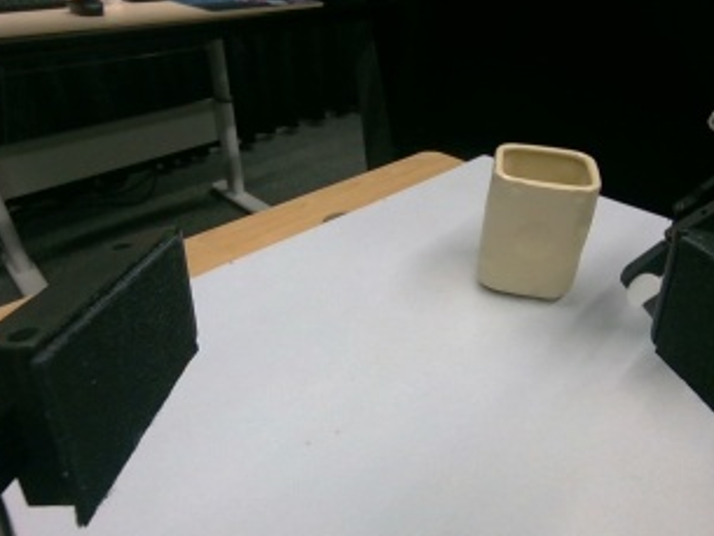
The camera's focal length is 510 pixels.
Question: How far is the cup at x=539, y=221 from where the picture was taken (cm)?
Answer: 38.1 centimetres

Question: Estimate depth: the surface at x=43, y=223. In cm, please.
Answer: 191.3 centimetres

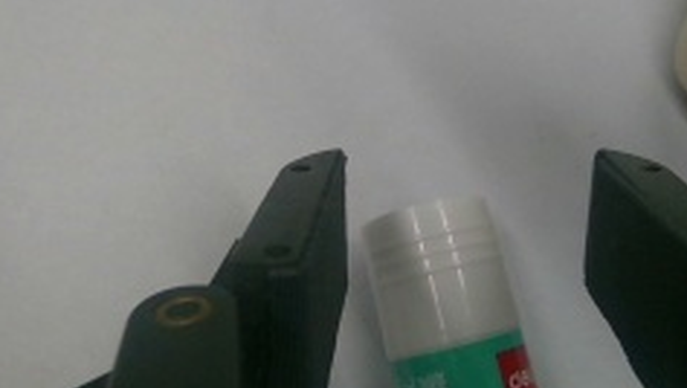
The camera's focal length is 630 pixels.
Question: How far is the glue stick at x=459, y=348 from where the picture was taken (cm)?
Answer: 11.3 centimetres

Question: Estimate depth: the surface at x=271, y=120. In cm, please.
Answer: 13.8 centimetres

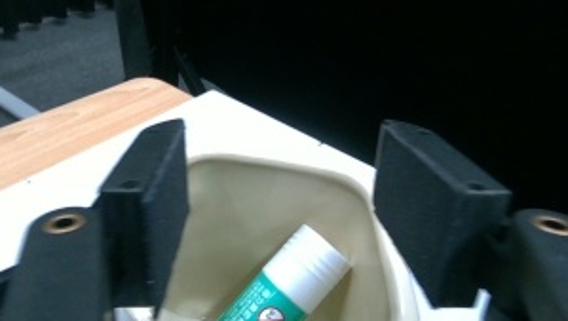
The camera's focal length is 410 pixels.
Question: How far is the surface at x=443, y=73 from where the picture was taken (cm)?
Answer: 73.0 centimetres

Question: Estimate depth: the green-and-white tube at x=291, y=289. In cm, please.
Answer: 15.5 centimetres

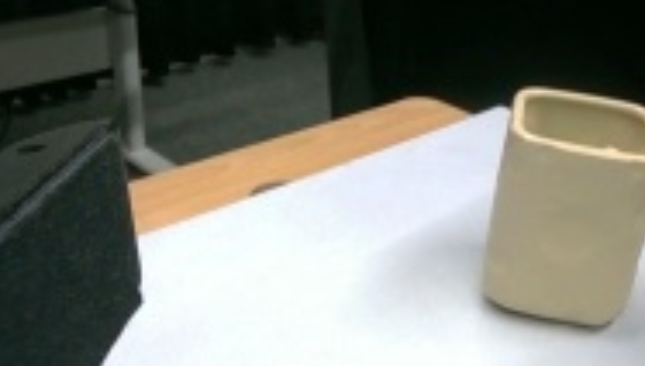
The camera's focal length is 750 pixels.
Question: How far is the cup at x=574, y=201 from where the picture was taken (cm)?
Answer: 36.2 centimetres

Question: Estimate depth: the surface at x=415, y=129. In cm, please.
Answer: 68.3 centimetres

